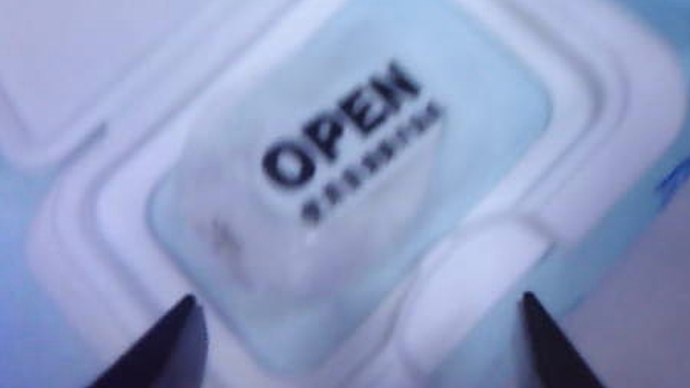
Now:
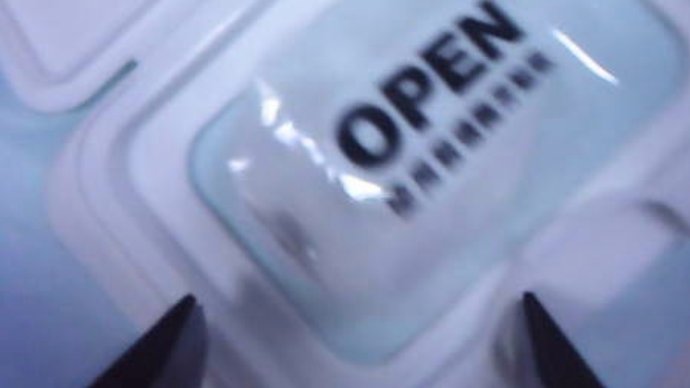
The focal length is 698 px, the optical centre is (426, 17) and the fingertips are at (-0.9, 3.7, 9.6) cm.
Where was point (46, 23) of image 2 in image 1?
[32, 97]
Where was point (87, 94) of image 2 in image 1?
[64, 152]
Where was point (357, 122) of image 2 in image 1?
[281, 155]
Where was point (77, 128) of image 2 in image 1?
[55, 181]
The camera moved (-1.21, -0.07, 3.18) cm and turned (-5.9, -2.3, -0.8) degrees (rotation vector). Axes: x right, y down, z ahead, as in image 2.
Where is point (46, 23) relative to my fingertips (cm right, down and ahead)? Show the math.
Match in image 1: (32, 97)
Lens distortion: small
Without the rotation = (32, 97) rotated by (5.9, 2.3, 0.8) degrees = (70, 19)
Shift in x = 70 − 46 = 24 px
Pixels from centre = 70 − 426 = -356 px
Depth = (focal length × move right − pixels from centre × move ahead) ÷ shift = (698 × (-1.21) − (-356) × 3.18) ÷ 24 = (-844.58 − (-1132.08)) ÷ 24 = 287.5 ÷ 24 = 12.0 cm
Right of the camera = (x − centre x) × depth ÷ focal length = (46 − 426) × 12.0 ÷ 698 = -6.5 cm
Down from the camera = (y − centre y) × depth ÷ focal length = (23 − 17) × 12.0 ÷ 698 = 0.1 cm
Offset = (right, down, depth) − fingertips = (-6.5, 0.1, 12.0) − (-0.9, 3.7, 9.6) = (-5.6, -3.6, 2.4) cm
Between the fingers? no
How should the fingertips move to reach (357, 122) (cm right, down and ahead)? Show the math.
Match in image 1: (281, 155)
Lens distortion: small
Without the rotation = (281, 155) rotated by (5.9, 2.3, 0.8) degrees = (311, 79)
Shift in x = 311 − 357 = -46 px
Pixels from centre = 311 − 426 = -115 px
Depth = (focal length × move right − pixels from centre × move ahead) ÷ shift = (698 × (-1.21) − (-115) × 3.18) ÷ (-46) = (-844.58 − (-365.7)) ÷ (-46) = -478.88 ÷ (-46) = 10.4 cm
Right of the camera = (x − centre x) × depth ÷ focal length = (357 − 426) × 10.4 ÷ 698 = -1.0 cm
Down from the camera = (y − centre y) × depth ÷ focal length = (122 − 17) × 10.4 ÷ 698 = 1.6 cm
Offset = (right, down, depth) − fingertips = (-1.0, 1.6, 10.4) − (-0.9, 3.7, 9.6) = (-0.1, -2.1, 0.8) cm
Between the fingers? no
